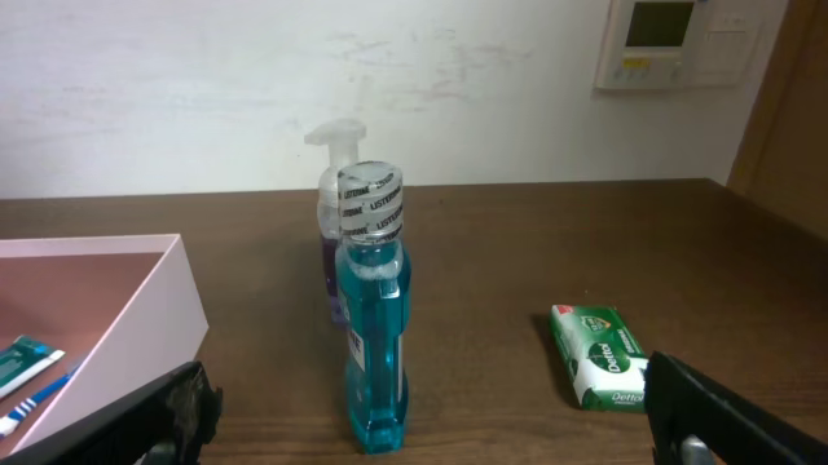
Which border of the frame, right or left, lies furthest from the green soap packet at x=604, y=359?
left

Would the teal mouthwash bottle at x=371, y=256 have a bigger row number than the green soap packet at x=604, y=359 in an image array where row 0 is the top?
no

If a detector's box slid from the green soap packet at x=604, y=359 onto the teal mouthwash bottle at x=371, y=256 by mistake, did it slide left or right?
left

